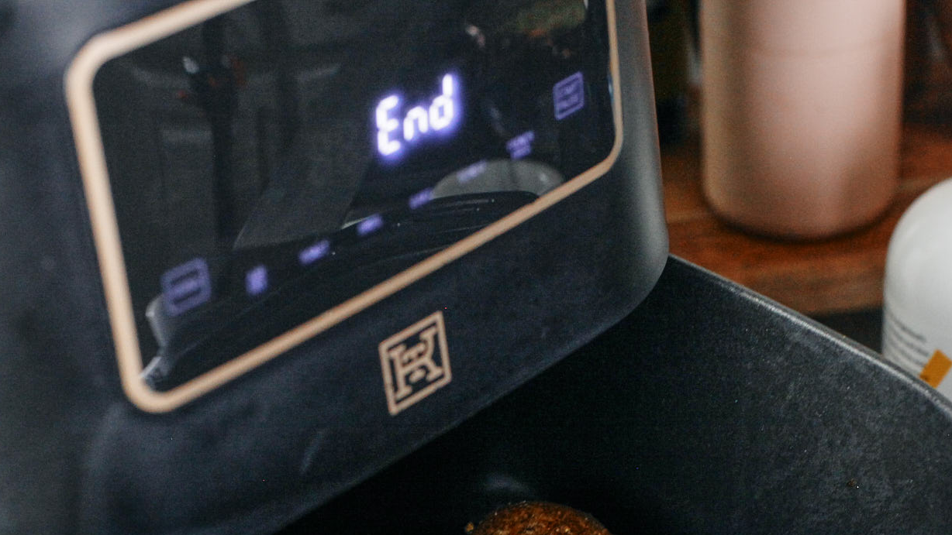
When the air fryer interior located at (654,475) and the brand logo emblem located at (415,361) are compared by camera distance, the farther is the air fryer interior.
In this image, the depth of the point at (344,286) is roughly 21.4 inches.
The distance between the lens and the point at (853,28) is 32.3 inches.
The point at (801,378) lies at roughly 24.9 inches from the camera.
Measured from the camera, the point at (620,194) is 23.5 inches away.
